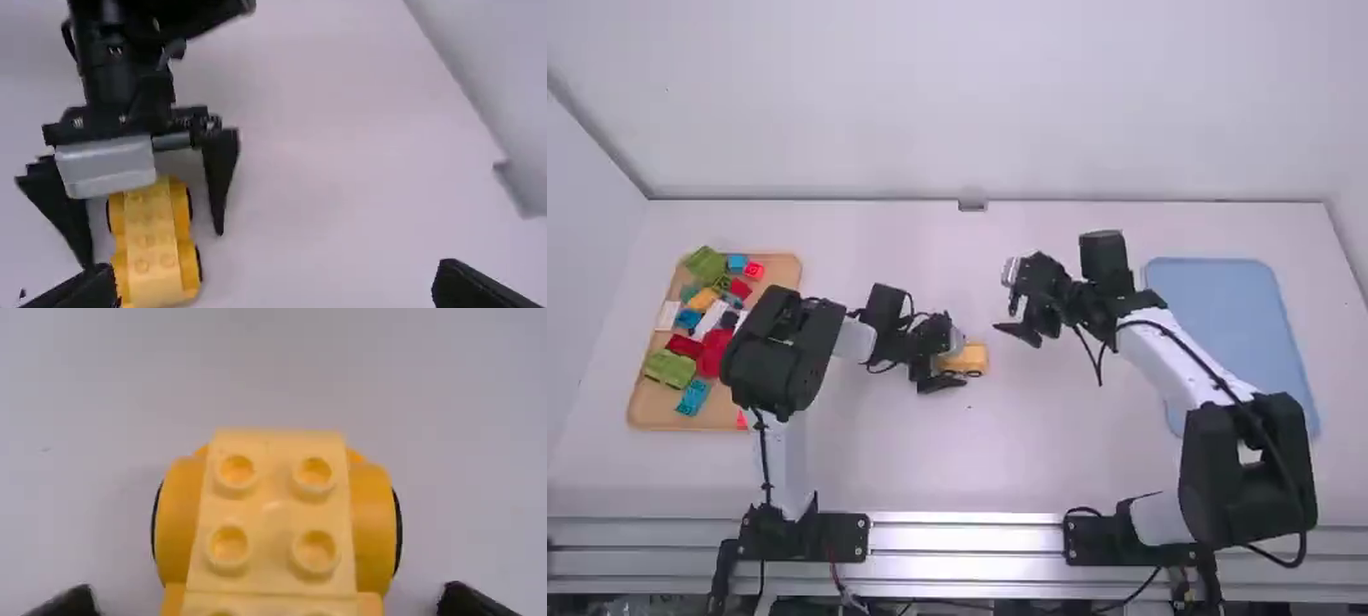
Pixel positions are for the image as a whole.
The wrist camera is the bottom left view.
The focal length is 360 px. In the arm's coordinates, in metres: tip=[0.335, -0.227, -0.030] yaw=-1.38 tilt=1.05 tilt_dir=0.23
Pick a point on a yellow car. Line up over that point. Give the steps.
Yellow car: pixel (274, 554)
Spot straight below the gripper: (269, 604)
Gap right in the image ≈ 0.004 m
Gap up in the image ≈ 0.002 m
Image right, in the arm's axes = (cos(yaw), sin(yaw)) = (cos(-1.38), sin(-1.38)) = (0.190, -0.982)
Image up, in the arm's axes = (-sin(yaw), cos(yaw)) = (0.982, 0.190)
Move = gap right × image right + gap up × image up = 0.004 × (0.190, -0.982) + 0.002 × (0.982, 0.190) = (0.003, -0.004) m
Target = tip + move = (0.335, -0.227) + (0.003, -0.004) = (0.338, -0.231) m
Distance to move = √(0.003² + (-0.004)²) = 0.005 m
Already lined up (within 0.02 m)? 0.005 < 0.02, so yes
